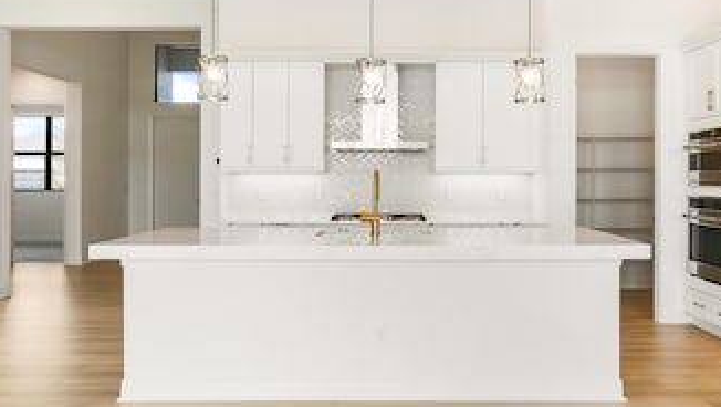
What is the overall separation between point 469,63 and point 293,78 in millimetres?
1543

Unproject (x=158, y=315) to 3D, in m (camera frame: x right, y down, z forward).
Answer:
(-1.07, 0.59, 3.83)

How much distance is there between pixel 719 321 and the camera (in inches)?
202

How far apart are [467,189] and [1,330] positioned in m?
4.03

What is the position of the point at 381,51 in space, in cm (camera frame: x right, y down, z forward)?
(19, -135, 634)

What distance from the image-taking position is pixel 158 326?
3838 millimetres

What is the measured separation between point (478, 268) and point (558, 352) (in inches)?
24.6

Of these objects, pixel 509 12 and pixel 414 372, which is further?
pixel 509 12

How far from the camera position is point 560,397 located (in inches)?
149

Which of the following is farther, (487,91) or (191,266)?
(487,91)

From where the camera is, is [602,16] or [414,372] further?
[602,16]

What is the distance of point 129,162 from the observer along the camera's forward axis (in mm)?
10753

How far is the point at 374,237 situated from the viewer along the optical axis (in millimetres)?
4070

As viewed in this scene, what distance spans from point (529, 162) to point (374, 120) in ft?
4.64

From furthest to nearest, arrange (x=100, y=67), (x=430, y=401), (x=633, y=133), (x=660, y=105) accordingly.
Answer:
1. (x=100, y=67)
2. (x=633, y=133)
3. (x=660, y=105)
4. (x=430, y=401)

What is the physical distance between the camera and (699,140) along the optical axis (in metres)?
5.42

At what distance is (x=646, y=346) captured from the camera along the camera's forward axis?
4.99 meters

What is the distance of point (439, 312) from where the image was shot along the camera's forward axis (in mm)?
3817

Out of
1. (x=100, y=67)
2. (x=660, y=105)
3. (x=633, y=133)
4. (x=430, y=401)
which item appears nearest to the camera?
(x=430, y=401)

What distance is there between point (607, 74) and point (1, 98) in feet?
20.4

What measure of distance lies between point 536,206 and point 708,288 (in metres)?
1.58

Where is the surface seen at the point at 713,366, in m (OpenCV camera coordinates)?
(2.23, 1.03, 4.47)

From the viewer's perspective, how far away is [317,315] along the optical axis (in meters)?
3.83
